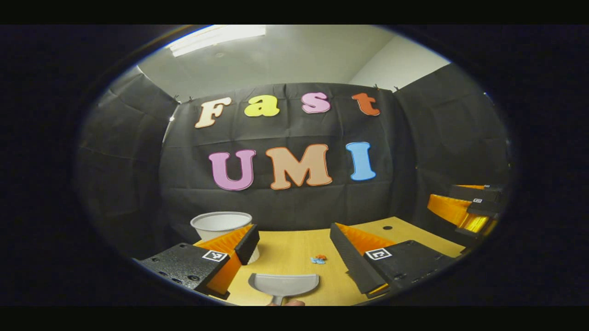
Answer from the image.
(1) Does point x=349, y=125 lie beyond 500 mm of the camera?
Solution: Yes.
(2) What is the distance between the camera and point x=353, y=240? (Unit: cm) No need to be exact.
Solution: 9 cm.
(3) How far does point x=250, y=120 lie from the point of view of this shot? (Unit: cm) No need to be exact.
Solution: 70 cm.
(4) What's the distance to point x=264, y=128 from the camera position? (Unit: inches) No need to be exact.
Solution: 27 in.
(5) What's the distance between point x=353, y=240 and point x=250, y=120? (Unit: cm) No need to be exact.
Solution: 75 cm.
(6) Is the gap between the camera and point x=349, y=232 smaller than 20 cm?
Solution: Yes.
